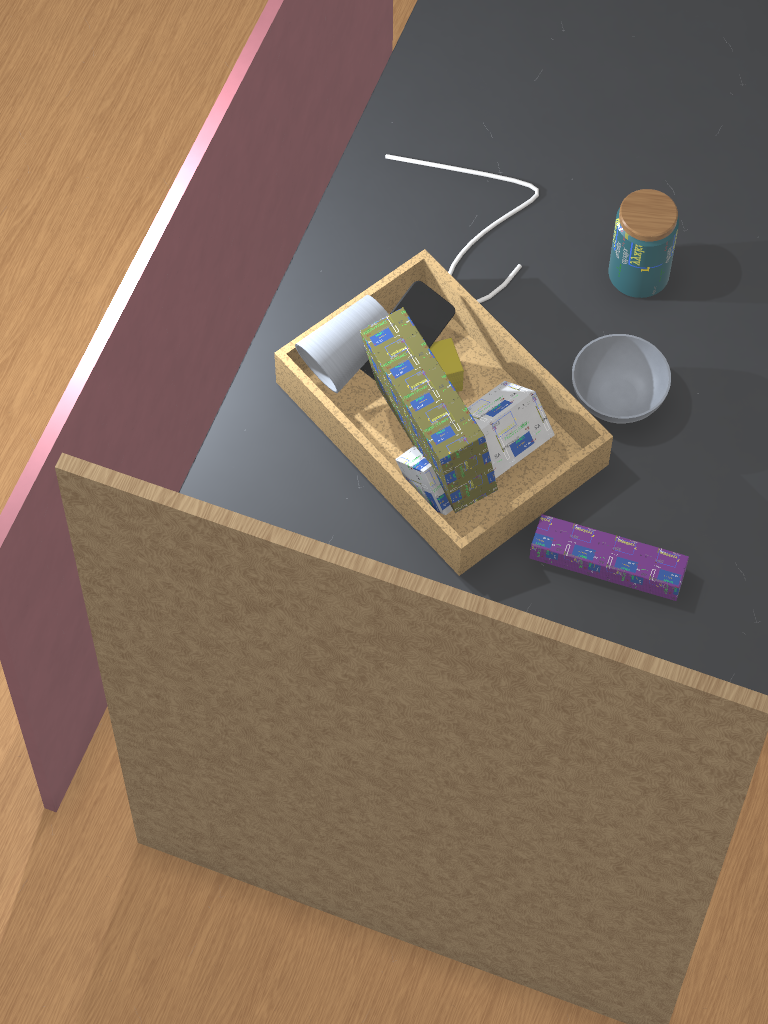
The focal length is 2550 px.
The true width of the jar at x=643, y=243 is 8cm.
